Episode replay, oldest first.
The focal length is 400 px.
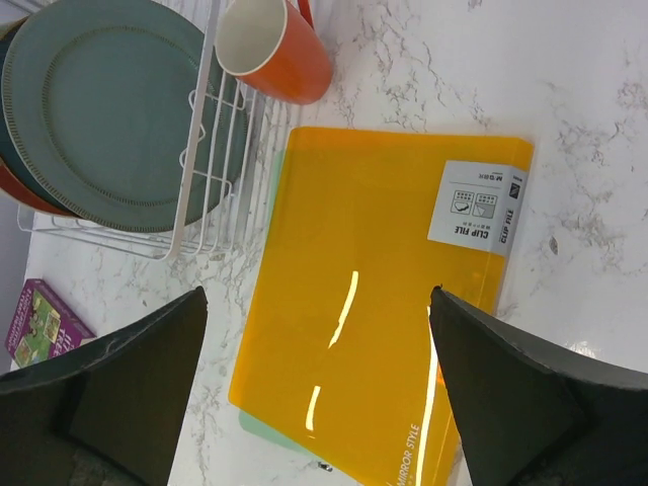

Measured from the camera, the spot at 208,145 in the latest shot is 16.5 inches away.
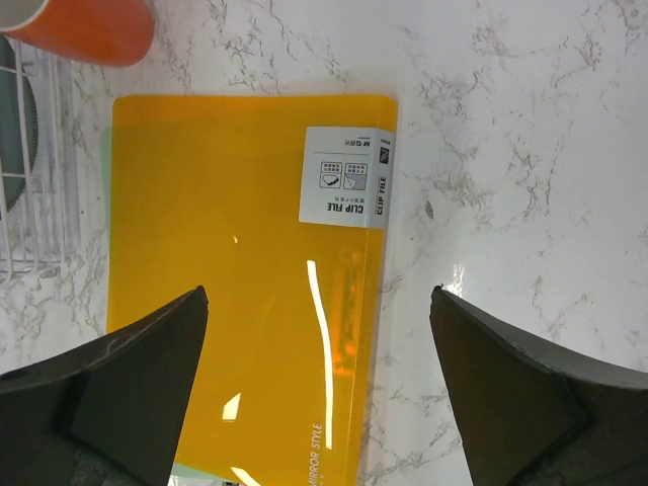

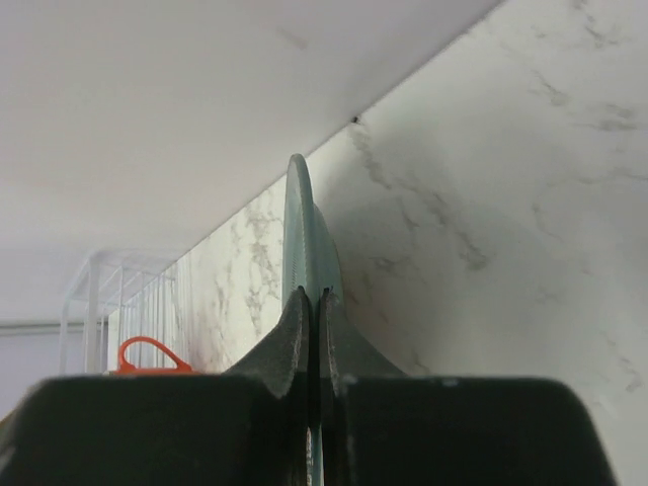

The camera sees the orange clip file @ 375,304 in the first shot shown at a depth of 14.3 inches.
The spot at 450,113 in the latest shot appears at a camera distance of 8.9 inches.
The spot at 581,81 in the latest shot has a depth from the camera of 6.8 inches.
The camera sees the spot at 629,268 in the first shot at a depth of 11.1 inches.
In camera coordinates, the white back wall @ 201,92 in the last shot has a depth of 9.7 inches.
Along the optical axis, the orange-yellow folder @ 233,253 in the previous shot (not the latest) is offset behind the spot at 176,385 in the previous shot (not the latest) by 7.8 inches.
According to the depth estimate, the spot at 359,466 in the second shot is 12.7 inches from the camera.
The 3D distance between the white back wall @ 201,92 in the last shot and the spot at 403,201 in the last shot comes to 5.7 inches.
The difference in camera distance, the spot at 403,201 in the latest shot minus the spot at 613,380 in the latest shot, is 3.7 inches.
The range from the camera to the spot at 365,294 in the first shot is 14.5 inches.
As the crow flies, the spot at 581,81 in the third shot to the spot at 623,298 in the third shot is 3.8 inches.
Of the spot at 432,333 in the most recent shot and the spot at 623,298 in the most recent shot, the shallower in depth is the spot at 623,298 in the most recent shot.
